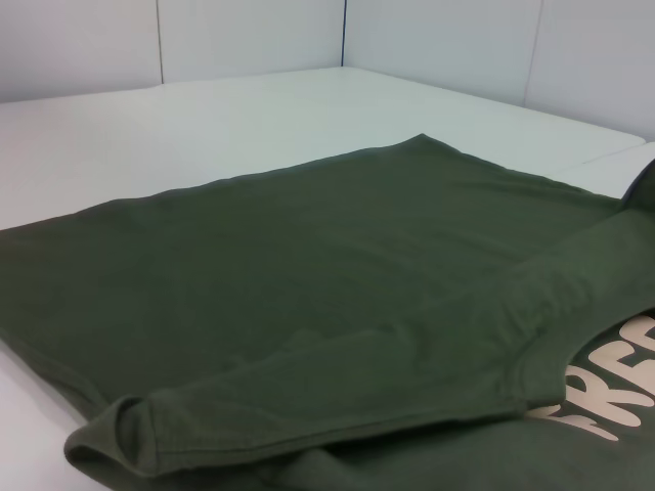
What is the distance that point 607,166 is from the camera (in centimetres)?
70.9

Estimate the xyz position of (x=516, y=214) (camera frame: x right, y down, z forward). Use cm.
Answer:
(17.2, -3.1, 55.2)

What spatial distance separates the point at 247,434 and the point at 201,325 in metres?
0.12

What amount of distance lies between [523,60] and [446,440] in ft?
2.62

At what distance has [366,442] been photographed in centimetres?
28.4

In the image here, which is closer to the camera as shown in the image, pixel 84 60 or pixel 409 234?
pixel 409 234

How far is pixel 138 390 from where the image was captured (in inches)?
12.39

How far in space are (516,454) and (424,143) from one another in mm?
503

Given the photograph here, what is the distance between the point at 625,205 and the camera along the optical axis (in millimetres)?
546

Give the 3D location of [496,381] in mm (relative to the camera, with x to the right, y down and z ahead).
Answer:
(93, 69, 331)

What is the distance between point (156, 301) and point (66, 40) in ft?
2.00

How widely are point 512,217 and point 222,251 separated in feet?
0.84

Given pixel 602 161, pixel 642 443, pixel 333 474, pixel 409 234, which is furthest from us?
pixel 602 161

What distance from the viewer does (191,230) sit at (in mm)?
491

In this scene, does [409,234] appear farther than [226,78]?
No

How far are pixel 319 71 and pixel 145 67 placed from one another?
336 mm

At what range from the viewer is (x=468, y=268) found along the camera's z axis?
1.491ft

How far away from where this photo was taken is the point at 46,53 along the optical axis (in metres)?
0.84

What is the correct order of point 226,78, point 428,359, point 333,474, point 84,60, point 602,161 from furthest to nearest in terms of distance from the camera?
point 226,78
point 84,60
point 602,161
point 428,359
point 333,474

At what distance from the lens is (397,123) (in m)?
0.84

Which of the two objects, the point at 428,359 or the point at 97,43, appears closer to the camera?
the point at 428,359

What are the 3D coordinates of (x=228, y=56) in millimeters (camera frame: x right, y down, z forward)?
(-151, -317, 1028)

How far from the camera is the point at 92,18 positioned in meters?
0.87
